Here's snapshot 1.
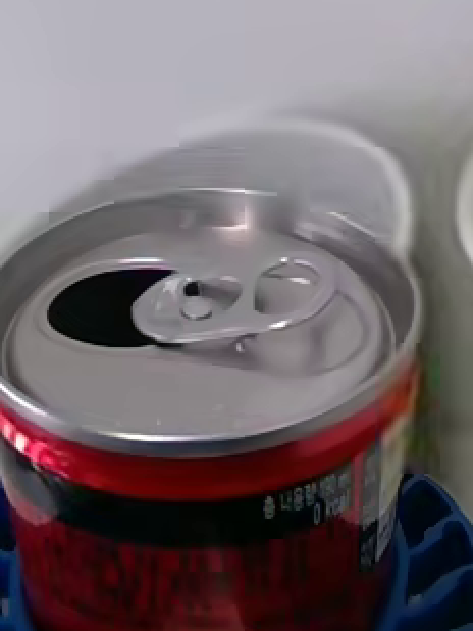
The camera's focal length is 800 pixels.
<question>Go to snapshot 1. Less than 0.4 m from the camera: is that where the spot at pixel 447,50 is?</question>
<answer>Yes</answer>
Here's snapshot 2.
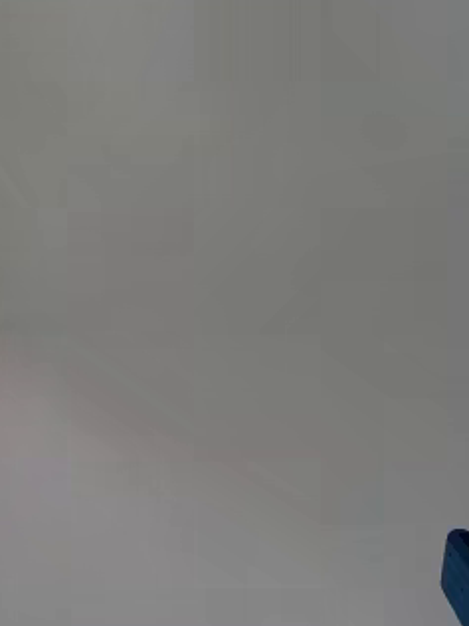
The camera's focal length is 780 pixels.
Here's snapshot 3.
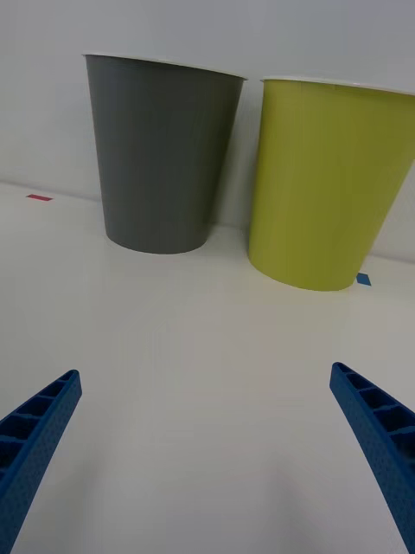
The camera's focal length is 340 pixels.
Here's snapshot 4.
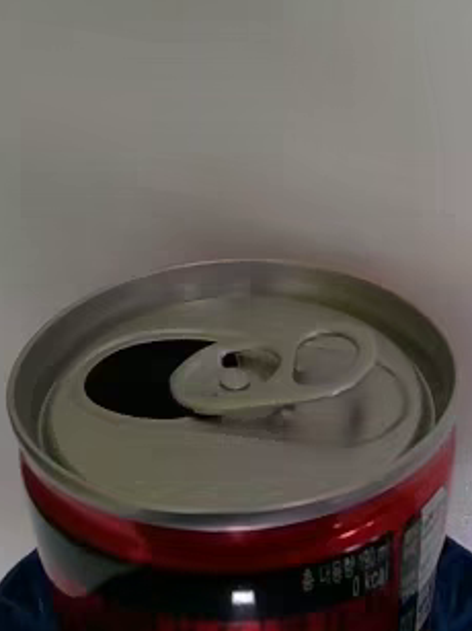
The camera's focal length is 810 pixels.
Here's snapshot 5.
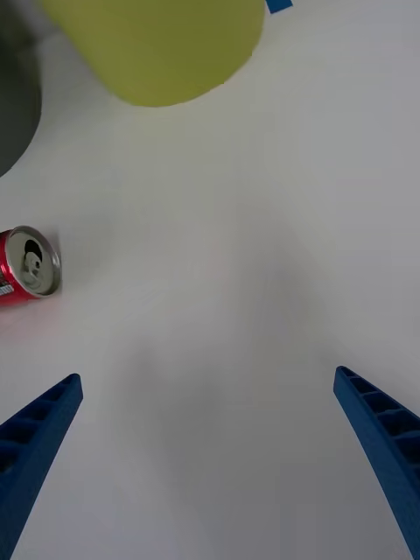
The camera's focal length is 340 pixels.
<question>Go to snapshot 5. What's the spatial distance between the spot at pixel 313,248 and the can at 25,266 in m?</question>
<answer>roughly 0.192 m</answer>
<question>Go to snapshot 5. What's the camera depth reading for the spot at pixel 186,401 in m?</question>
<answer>Its depth is about 0.208 m.</answer>
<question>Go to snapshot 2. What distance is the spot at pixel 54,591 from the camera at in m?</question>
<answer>Close to 0.255 m.</answer>
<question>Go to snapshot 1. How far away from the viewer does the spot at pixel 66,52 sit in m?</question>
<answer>It's 0.371 m away.</answer>
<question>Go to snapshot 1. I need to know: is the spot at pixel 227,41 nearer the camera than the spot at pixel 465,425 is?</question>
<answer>Yes</answer>
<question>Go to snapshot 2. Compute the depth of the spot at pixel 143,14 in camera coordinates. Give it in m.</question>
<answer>Estimated at 0.199 m.</answer>
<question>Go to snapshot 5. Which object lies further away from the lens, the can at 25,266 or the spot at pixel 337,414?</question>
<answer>The more distant is the can at 25,266.</answer>
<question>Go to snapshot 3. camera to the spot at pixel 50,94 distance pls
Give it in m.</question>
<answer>The spot at pixel 50,94 sits about 0.567 m away.</answer>
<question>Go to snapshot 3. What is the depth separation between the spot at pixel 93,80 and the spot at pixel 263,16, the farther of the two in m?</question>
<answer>My estimate is 0.067 m.</answer>
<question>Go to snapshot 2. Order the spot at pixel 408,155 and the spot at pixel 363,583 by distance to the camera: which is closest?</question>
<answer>The spot at pixel 408,155, by the look of it.</answer>
